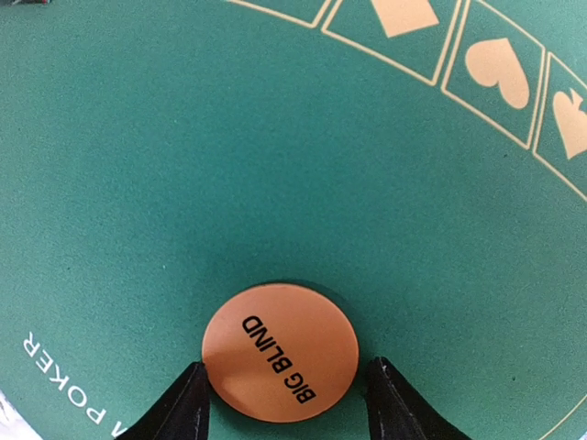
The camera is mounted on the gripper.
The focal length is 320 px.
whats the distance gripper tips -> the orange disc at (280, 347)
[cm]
Approximately 1.5 cm.

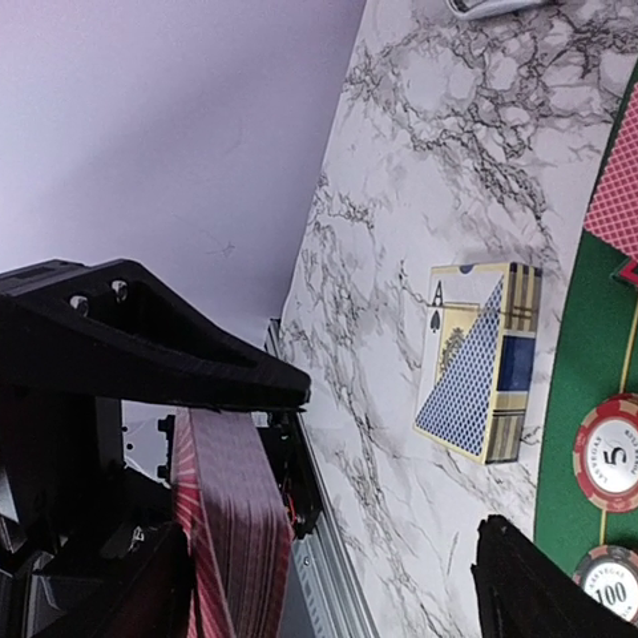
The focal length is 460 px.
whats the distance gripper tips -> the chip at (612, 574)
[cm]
Approximately 11.2 cm.

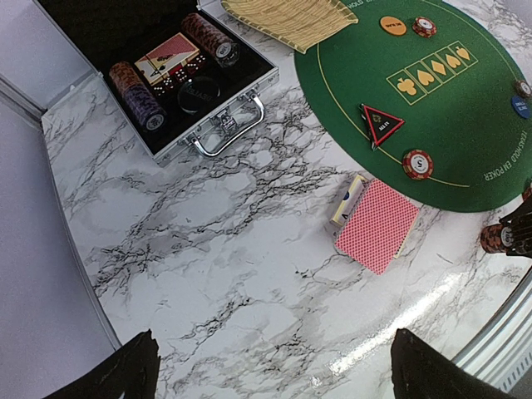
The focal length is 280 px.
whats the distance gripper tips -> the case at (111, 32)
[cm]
Approximately 43.8 cm.

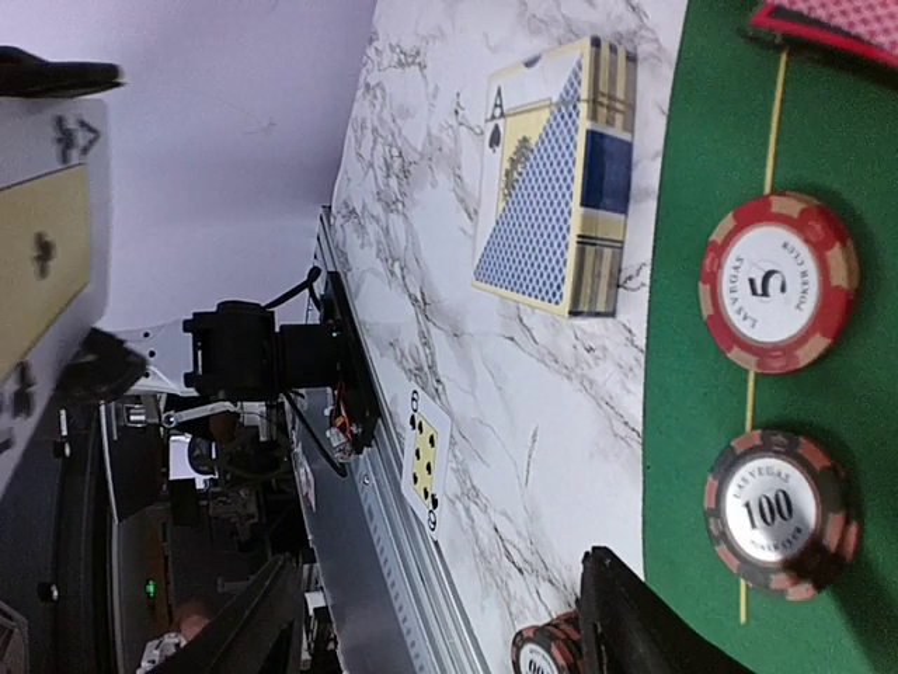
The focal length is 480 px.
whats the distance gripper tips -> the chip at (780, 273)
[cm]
Approximately 9.8 cm.

